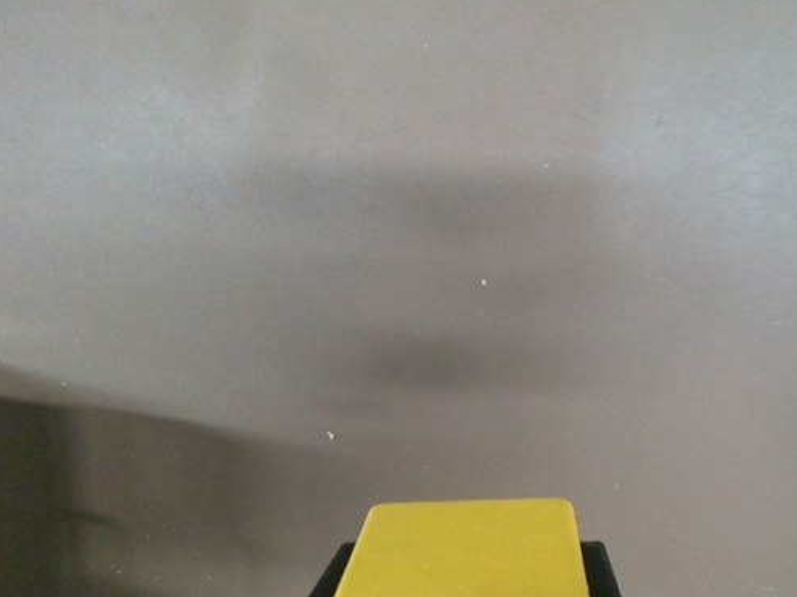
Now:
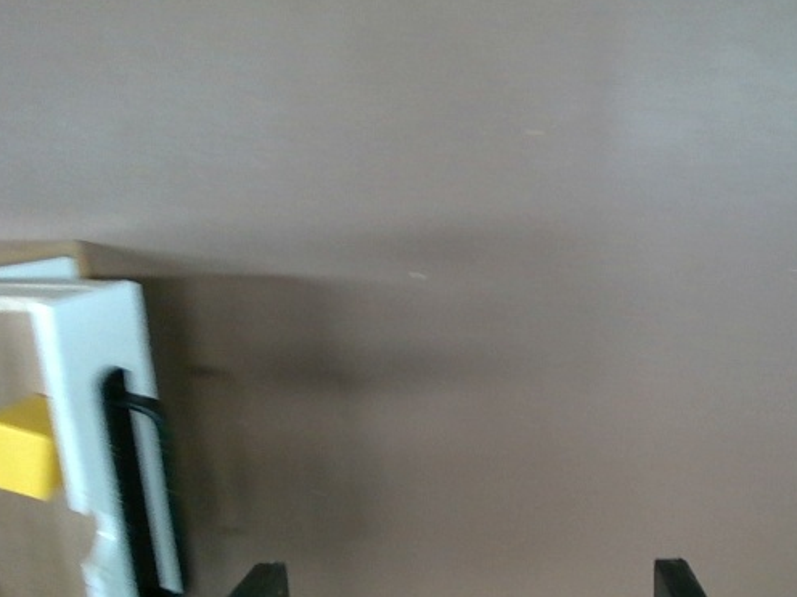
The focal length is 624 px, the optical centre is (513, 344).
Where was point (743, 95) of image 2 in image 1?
[766, 272]
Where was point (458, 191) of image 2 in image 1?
[393, 348]
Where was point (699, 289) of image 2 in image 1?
[690, 502]
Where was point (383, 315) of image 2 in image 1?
[295, 480]
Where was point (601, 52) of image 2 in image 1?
[584, 198]
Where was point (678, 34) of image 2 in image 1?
[687, 186]
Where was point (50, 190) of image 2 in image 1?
out of view
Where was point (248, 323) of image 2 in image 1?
[137, 467]
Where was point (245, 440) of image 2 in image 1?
[130, 596]
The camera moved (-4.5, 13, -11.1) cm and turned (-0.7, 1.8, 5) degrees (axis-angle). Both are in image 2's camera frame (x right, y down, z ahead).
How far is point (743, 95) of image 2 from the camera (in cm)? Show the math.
Same point in image 1: (766, 272)
Lens distortion: small
Without the rotation = (766, 272) rotated by (0.7, -1.8, -5) degrees = (736, 244)
Parallax in y = 244 - 95 = 149 px
Pixels from centre = 244 - 344 = -100 px
Depth = (focal length × move down - pixels from centre × move ahead) / parallax = (624 × 13 - (-100) × (-11.1)) / 149 = (8112 - 1110) / 149 = 7002 / 149 = 47.0 cm
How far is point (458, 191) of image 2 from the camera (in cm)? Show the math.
Same point in image 1: (393, 348)
Lens distortion: small
Without the rotation = (393, 348) rotated by (0.7, -1.8, -5) degrees = (373, 352)
Parallax in y = 352 - 191 = 161 px
Pixels from centre = 352 - 344 = 8 px
Depth = (focal length × move down - pixels from centre × move ahead) / parallax = (624 × 13 - 8 × (-11.1)) / 161 = (8112 - (-88.8)) / 161 = 8200.8 / 161 = 50.9 cm
